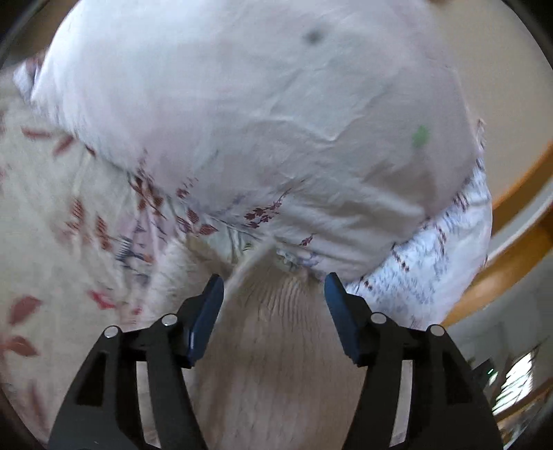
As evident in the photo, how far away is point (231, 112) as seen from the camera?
10.7 centimetres

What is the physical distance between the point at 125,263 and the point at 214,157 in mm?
97

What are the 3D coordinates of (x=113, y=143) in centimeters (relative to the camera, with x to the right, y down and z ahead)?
(-12.0, -6.1, 11.4)

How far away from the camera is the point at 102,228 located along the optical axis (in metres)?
0.117

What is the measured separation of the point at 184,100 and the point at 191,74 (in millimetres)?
16

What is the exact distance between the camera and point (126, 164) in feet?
0.434

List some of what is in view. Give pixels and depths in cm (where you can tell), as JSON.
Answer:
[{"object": "floral bedsheet", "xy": [41, 225]}, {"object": "small pale ribbed knit garment", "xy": [276, 347]}, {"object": "large white-pink pillow", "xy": [258, 121], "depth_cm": 11.2}]

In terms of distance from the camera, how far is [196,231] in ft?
0.596

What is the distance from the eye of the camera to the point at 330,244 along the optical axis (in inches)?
8.41

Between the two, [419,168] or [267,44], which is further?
[419,168]

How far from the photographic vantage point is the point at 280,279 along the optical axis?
0.218m

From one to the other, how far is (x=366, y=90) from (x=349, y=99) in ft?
0.050

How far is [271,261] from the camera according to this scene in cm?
22.3

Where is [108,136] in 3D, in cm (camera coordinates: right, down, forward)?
(-12.2, -6.5, 10.9)

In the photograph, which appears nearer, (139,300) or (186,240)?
(139,300)

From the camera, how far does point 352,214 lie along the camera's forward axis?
0.180 meters

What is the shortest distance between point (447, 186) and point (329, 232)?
18.0cm

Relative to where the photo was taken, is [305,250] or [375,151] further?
[305,250]
